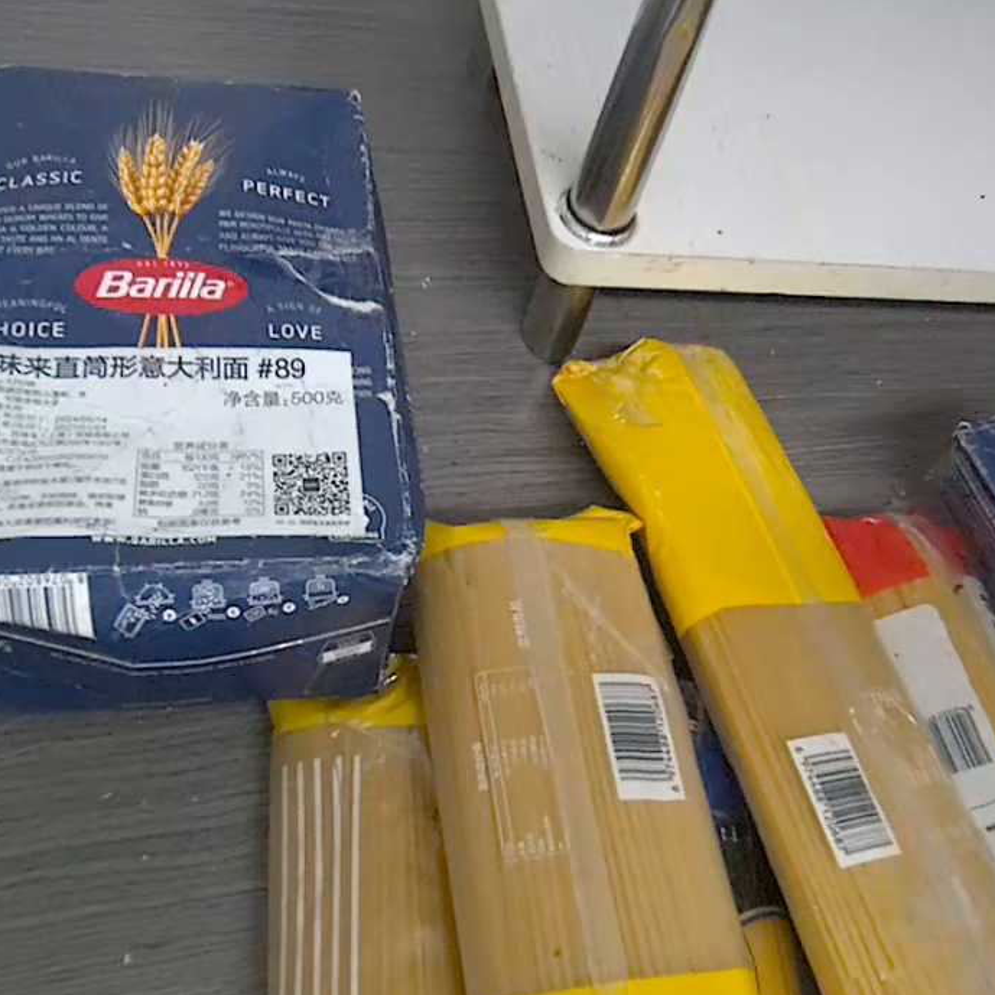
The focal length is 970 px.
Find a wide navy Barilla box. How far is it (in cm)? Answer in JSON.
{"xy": [143, 530], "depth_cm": 26.1}
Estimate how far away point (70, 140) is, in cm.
32.1
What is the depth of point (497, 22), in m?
0.410
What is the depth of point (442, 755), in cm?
29.0
